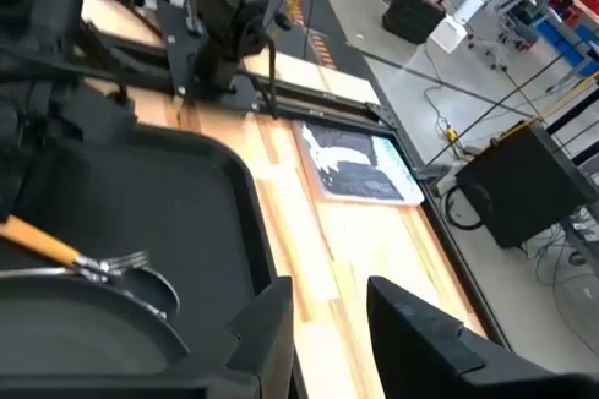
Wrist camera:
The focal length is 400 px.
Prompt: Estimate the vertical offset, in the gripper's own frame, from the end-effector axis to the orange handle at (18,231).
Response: down by 0.07 m

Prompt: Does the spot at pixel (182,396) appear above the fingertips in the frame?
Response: no

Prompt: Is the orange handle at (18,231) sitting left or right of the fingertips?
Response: left

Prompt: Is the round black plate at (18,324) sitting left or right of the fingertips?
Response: left

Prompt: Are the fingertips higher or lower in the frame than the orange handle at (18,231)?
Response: lower

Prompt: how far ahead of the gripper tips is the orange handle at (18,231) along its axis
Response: 0.21 m

